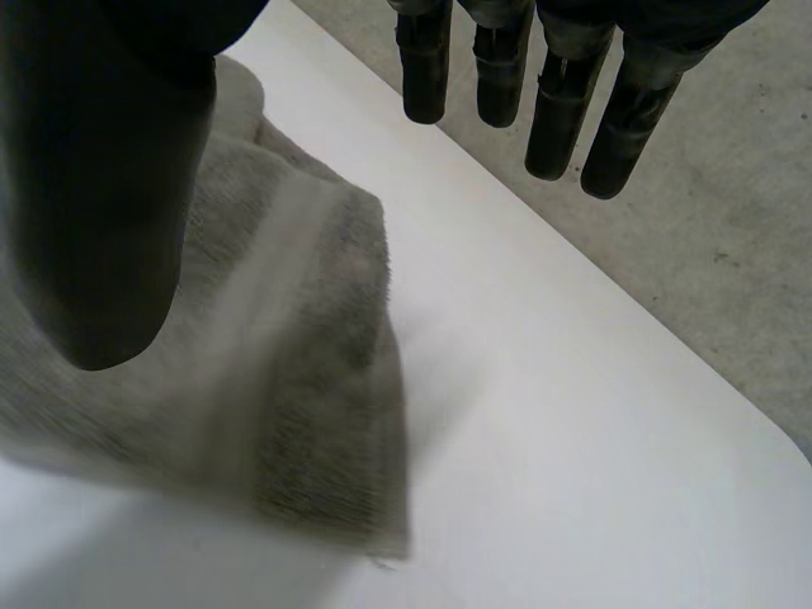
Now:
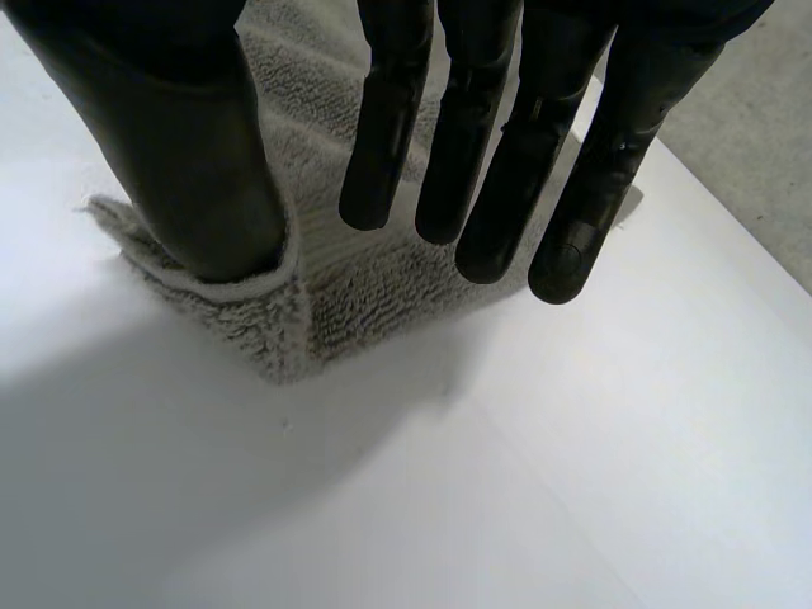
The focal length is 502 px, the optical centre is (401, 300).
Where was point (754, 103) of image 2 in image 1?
[633, 203]
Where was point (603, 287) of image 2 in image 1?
[503, 383]
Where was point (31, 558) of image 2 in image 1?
out of view
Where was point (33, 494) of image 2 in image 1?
out of view
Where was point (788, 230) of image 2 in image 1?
[680, 308]
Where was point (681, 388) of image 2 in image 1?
[579, 470]
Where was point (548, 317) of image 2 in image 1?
[450, 418]
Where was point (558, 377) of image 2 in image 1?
[459, 473]
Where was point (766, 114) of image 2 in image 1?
[644, 212]
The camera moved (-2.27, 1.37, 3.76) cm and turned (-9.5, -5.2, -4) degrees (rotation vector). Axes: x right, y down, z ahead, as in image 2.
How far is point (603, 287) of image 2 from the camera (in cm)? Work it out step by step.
Match in image 1: (503, 383)
Lens distortion: small
Corrected for the turn = (503, 383) rotated by (9.5, 5.2, 4) degrees = (546, 308)
Shift in x = 546 - 603 = -57 px
Pixels from centre = 546 - 401 = 145 px
Depth = (focal length * move right - pixels from centre * move ahead) / shift = (502 * (-2.27) - 145 * 3.76) / (-57) = (-1139.54 - 545.2) / (-57) = -1684.74 / (-57) = 29.6 cm
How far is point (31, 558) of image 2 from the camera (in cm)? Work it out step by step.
Match in image 1: out of view, so can't triangulate
Depth by eye ≈ 10.0 cm
